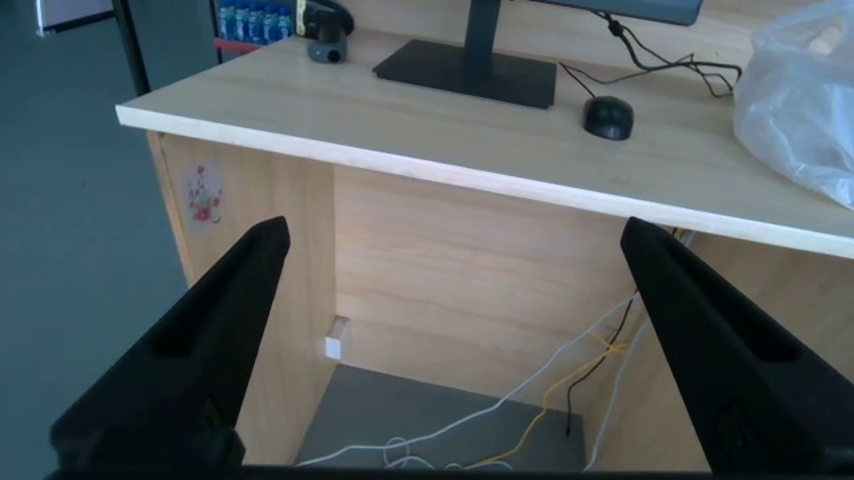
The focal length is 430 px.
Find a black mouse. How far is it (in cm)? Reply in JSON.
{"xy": [609, 114], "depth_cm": 44.8}
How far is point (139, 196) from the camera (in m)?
1.705
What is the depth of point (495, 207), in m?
0.846
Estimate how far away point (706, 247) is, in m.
0.747
